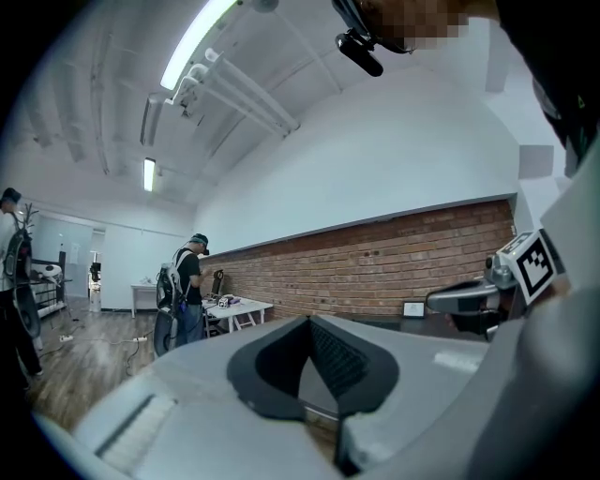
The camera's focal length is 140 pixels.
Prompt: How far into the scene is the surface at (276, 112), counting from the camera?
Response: ~124.0 centimetres

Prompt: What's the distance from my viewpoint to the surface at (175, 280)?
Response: ~88.5 centimetres

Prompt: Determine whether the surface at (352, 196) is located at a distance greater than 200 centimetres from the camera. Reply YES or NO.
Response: NO

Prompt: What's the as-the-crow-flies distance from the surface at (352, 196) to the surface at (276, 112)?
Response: ~134.8 centimetres

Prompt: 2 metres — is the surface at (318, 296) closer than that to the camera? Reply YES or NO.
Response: YES

